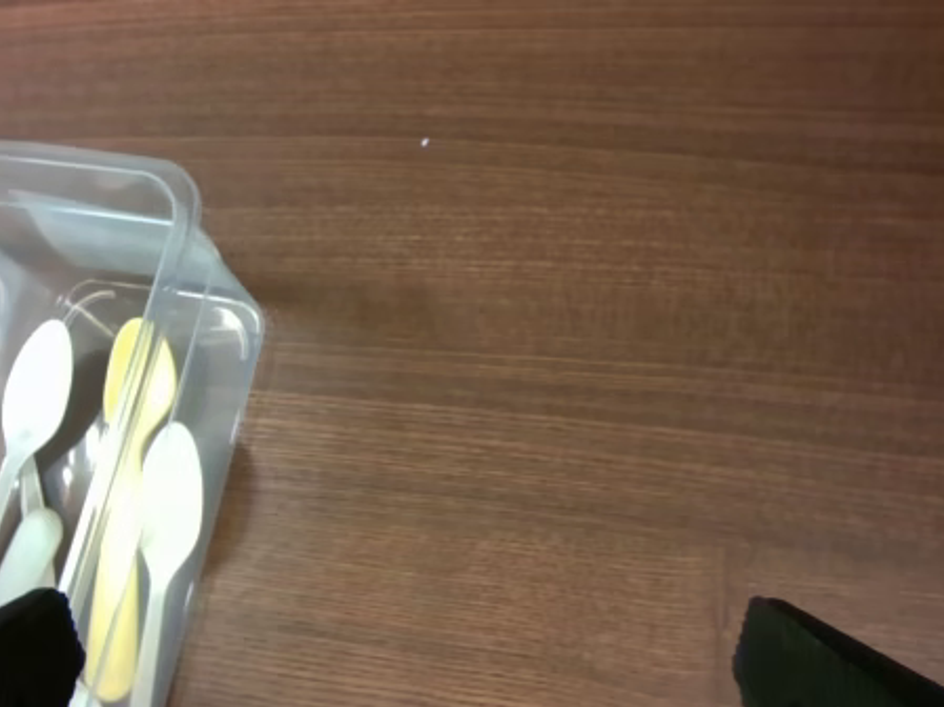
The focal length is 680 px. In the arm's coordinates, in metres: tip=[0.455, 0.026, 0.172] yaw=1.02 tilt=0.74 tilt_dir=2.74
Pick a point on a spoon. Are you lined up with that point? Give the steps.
Spoon: at (40, 371)
Spot straight below the gripper: (469, 600)
Gap right in the picture ≈ -0.188 m
Gap up in the picture ≈ 0.097 m
Picture right, in the arm's axes = (cos(yaw), sin(yaw)) = (cos(1.02), sin(1.02)) = (0.523, 0.852)
Picture up, in the arm's axes = (-sin(yaw), cos(yaw)) = (-0.852, 0.523)
Move = gap right · picture right + gap up · picture up = -0.188 · (0.523, 0.852) + 0.097 · (-0.852, 0.523) = (-0.181, -0.109) m
New position = tip + move = (0.455, 0.026) + (-0.181, -0.109) = (0.274, -0.083) m
Distance to move = √((-0.181)² + (-0.109)²) = 0.211 m
Lined up (within 0.02 m)? 0.211 ≥ 0.02, so no
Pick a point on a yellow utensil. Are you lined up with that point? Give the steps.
Yellow utensil: at (110, 651)
Spot straight below the gripper: (469, 600)
Gap right in the picture ≈ -0.143 m
Gap up in the picture ≈ -0.021 m
Picture right, in the arm's axes = (cos(yaw), sin(yaw)) = (cos(1.02), sin(1.02)) = (0.523, 0.852)
Picture up, in the arm's axes = (-sin(yaw), cos(yaw)) = (-0.852, 0.523)
Move = gap right · picture right + gap up · picture up = -0.143 · (0.523, 0.852) + (-0.021) · (-0.852, 0.523) = (-0.057, -0.133) m
New position = tip + move = (0.455, 0.026) + (-0.057, -0.133) = (0.398, -0.107) m
Distance to move = √((-0.057)² + (-0.133)²) = 0.145 m
Lined up (within 0.02 m)? 0.145 ≥ 0.02, so no
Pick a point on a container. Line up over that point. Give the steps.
Container: at (3, 238)
Spot straight below the gripper: (469, 600)
Gap right in the picture ≈ -0.199 m
Gap up in the picture ≈ 0.150 m
Picture right, in the arm's axes = (cos(yaw), sin(yaw)) = (cos(1.02), sin(1.02)) = (0.523, 0.852)
Picture up, in the arm's axes = (-sin(yaw), cos(yaw)) = (-0.852, 0.523)
Move = gap right · picture right + gap up · picture up = -0.199 · (0.523, 0.852) + 0.150 · (-0.852, 0.523) = (-0.232, -0.091) m
New position = tip + move = (0.455, 0.026) + (-0.232, -0.091) = (0.223, -0.065) m
Distance to move = √((-0.232)² + (-0.091)²) = 0.249 m
Lined up to begin with (within 0.02 m)? 0.249 ≥ 0.02, so no
